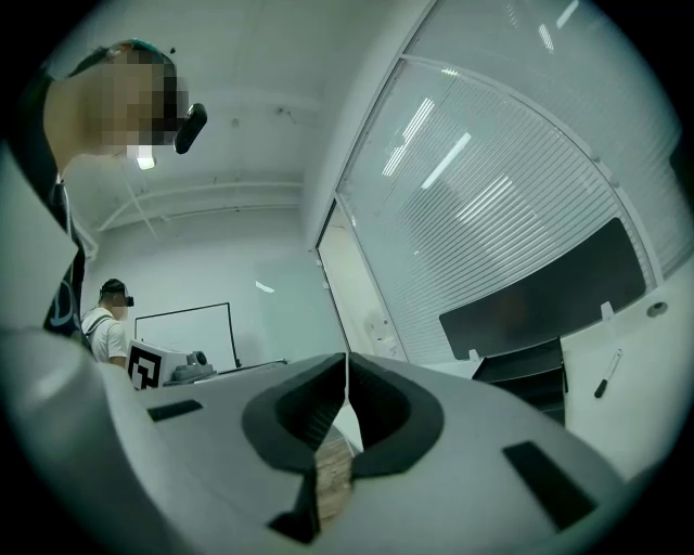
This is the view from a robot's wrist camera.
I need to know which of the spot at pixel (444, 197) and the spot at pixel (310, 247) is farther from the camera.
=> It would be the spot at pixel (310, 247).
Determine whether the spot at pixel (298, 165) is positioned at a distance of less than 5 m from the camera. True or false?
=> true
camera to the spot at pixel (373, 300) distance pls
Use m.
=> I'd say 2.31 m.
